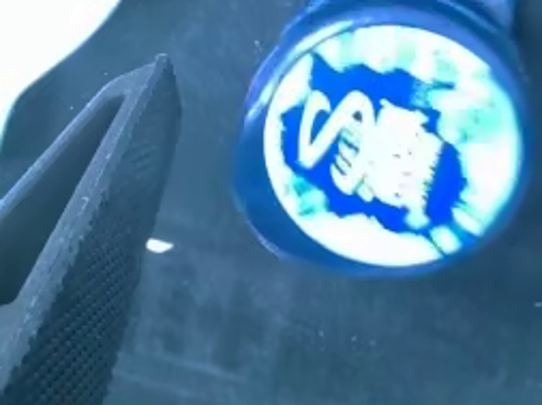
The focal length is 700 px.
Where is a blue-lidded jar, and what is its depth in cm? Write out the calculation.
Pixel: (384, 140)
Edge pixels: (249, 95), (525, 95)
Size in pixels = 525 - 249 = 276 px
Real size ~ 4.4 cm
Distance = focal length * real size / size in pixels = 700 * 4.4 / 276 = 11.2 cm
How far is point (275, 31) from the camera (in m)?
0.188
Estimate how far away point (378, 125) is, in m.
0.110
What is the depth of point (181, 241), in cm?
22.5
